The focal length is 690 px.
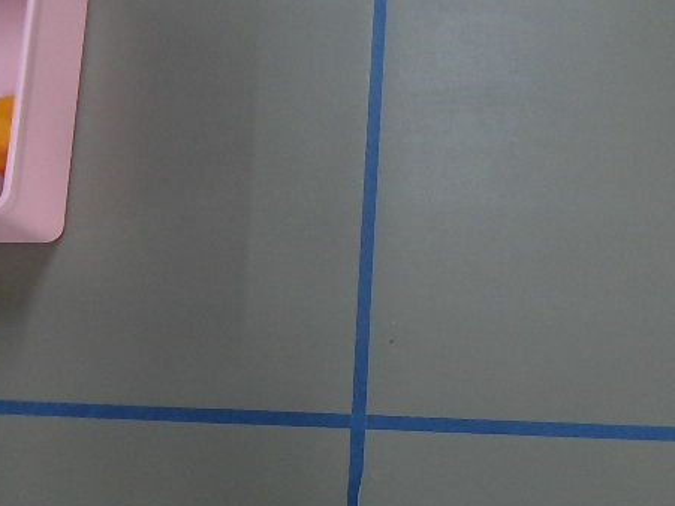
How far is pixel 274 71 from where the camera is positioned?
545 mm

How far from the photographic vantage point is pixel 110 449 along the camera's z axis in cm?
47.7

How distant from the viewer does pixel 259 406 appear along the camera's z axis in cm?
48.1

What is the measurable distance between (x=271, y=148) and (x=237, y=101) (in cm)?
4.8

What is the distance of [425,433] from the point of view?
47.4 centimetres

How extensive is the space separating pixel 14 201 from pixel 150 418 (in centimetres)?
16.9

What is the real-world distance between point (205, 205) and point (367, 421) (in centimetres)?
19.7

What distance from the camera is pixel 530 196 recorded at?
51.4 cm

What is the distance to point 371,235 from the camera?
510 mm

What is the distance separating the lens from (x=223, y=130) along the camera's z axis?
534 millimetres

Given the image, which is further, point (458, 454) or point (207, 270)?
point (207, 270)

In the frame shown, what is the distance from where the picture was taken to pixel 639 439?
1.538 feet

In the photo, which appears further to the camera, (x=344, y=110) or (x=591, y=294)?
(x=344, y=110)

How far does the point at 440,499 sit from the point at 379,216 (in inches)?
8.05

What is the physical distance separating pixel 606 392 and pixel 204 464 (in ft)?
0.93

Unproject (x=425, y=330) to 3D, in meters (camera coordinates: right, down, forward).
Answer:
(0.063, 0.055, 0.492)

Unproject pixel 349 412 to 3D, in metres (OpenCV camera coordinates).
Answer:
(0.008, 0.111, 0.479)

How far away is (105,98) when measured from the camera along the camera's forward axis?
0.54 meters

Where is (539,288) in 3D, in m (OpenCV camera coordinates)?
(0.147, 0.026, 0.497)

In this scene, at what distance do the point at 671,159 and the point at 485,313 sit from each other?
18.9 centimetres

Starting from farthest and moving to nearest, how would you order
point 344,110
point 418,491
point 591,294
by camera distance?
point 344,110 > point 591,294 > point 418,491

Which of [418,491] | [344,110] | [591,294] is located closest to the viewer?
[418,491]

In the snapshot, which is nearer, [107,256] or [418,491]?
[418,491]
